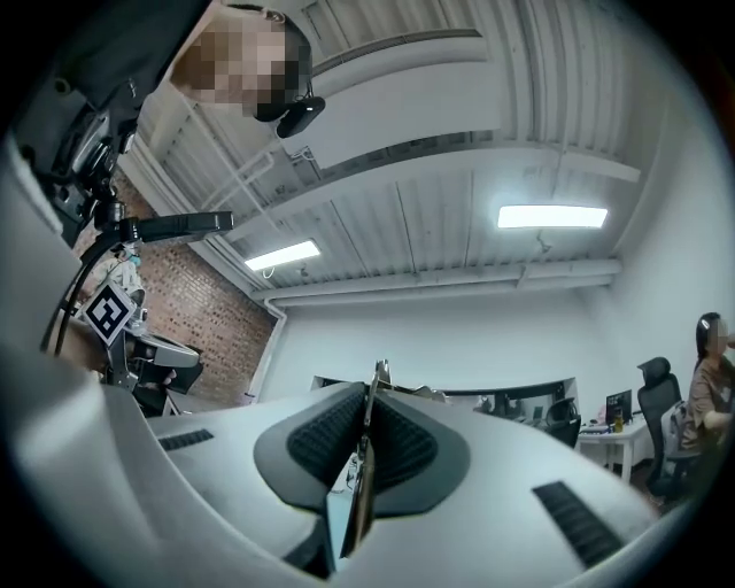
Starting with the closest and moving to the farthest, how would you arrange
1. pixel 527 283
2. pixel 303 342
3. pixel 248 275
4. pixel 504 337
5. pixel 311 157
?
pixel 311 157 → pixel 527 283 → pixel 504 337 → pixel 248 275 → pixel 303 342

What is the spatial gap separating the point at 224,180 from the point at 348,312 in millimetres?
2617

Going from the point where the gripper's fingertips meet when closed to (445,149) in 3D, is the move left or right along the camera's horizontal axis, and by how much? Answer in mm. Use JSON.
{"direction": "right", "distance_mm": 619}

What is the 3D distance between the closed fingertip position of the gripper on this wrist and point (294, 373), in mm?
2941

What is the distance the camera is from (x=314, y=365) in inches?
98.45

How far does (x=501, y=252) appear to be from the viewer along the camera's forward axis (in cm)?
192.0

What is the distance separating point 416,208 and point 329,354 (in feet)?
7.621

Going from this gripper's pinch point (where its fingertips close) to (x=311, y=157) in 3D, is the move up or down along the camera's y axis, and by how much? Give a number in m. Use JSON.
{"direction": "up", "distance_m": 1.319}

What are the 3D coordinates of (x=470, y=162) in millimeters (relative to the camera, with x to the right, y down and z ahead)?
(773, -972, 1000)

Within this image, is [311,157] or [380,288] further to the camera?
[380,288]

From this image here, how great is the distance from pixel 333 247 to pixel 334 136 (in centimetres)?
147.7

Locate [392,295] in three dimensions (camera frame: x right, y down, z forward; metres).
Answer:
(0.322, 0.044, 2.189)

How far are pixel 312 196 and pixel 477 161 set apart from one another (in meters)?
1.411

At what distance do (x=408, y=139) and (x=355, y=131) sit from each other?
1.240 ft

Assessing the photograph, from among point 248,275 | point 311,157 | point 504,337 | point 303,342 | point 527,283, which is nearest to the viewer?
point 311,157

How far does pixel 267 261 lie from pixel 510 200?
9.183 ft

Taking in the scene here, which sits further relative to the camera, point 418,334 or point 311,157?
point 418,334

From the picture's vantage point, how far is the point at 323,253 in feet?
8.154

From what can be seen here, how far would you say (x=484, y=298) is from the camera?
220.4cm

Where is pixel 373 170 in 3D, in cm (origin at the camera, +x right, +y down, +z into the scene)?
(5.4, -96.4, 120.3)

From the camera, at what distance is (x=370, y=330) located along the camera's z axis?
101.24 inches

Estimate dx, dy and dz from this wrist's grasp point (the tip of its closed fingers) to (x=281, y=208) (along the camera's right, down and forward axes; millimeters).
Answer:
(-872, -922, 1477)

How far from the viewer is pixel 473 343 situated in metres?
1.949

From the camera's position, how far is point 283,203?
5.045 feet

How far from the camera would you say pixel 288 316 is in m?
3.301

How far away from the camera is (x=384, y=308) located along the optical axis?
2.702 m

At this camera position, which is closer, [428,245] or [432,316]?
[428,245]
